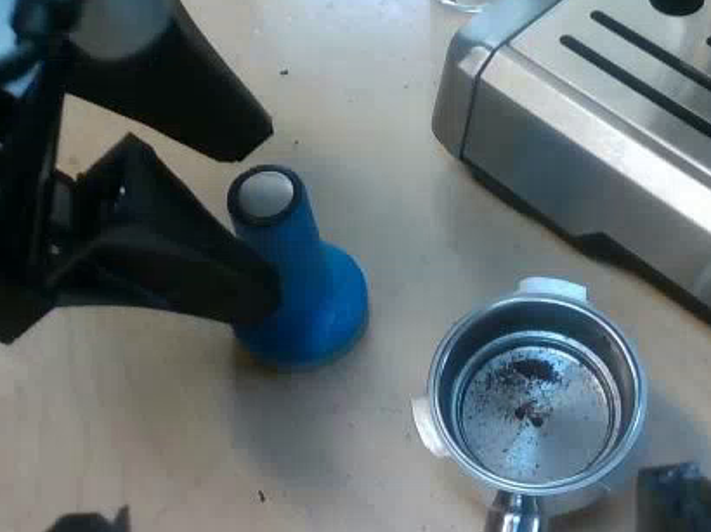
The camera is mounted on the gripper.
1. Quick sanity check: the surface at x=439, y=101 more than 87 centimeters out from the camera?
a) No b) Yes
a
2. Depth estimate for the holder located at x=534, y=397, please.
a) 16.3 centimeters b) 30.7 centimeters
b
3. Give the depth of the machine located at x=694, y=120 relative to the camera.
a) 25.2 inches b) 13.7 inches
b
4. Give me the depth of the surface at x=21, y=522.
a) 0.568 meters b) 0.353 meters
b
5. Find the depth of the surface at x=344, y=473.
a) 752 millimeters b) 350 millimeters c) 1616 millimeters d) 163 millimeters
b
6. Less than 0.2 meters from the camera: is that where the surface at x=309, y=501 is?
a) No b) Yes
a
